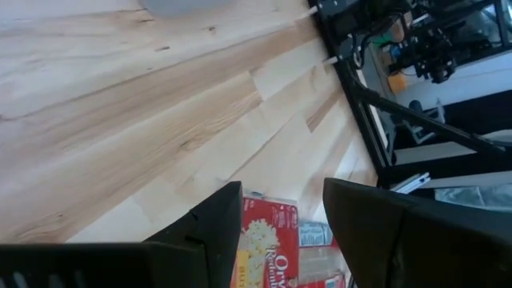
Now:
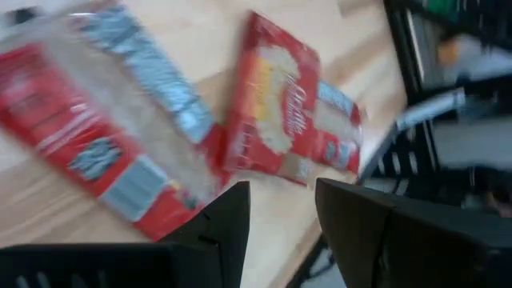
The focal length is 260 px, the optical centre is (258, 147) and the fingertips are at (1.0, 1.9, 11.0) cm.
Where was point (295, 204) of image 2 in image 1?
out of view
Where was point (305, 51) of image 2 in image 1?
[281, 210]
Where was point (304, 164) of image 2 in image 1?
out of view
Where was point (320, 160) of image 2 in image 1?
out of view
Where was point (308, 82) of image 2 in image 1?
[288, 245]
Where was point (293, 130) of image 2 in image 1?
out of view
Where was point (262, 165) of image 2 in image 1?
out of view
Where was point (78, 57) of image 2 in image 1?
out of view
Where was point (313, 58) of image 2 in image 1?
[290, 213]
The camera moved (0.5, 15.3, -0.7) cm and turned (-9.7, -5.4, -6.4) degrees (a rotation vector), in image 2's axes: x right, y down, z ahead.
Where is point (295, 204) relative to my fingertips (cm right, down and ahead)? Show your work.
Same point in image 1: out of view, so can't triangulate
Depth: about 31.1 cm
Right of the camera = (x - centre x) * depth / focal length = (295 - 258) * 31.1 / 260 = 4.4 cm
Down from the camera = (y - centre y) * depth / focal length = (204 - 147) * 31.1 / 260 = 6.8 cm
Offset = (right, down, depth) - fingertips = (4.4, 6.8, 31.1) - (1.0, 1.9, 11.0) = (3.4, 4.9, 20.1) cm
Would the fingertips close on that exact spot? no
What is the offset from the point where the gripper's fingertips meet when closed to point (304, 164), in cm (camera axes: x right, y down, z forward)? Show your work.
Same point in image 1: out of view, so can't triangulate
Depth: about 29.5 cm
Right of the camera = (x - centre x) * depth / focal length = (304 - 258) * 29.5 / 260 = 5.2 cm
Down from the camera = (y - centre y) * depth / focal length = (164 - 147) * 29.5 / 260 = 1.9 cm
Offset = (right, down, depth) - fingertips = (5.2, 1.9, 29.5) - (1.0, 1.9, 11.0) = (4.2, 0.0, 18.5) cm
Would the fingertips close on that exact spot? no
